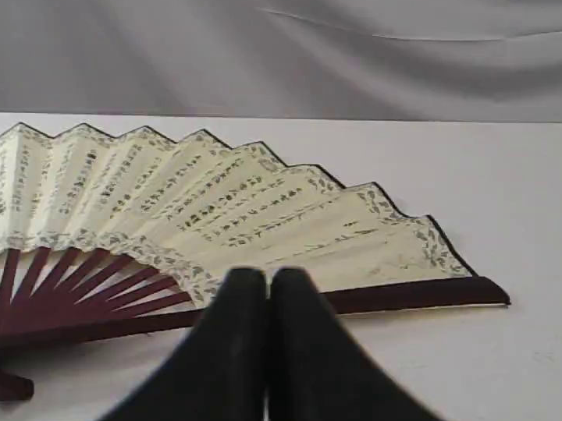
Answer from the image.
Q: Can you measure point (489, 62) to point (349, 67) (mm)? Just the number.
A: 317
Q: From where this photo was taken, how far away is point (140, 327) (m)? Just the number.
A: 0.400
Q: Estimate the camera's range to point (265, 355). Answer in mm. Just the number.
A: 99
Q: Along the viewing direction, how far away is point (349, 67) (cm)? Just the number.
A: 156.0
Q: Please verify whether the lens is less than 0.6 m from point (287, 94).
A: No
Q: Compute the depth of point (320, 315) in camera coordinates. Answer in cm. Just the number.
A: 9.8
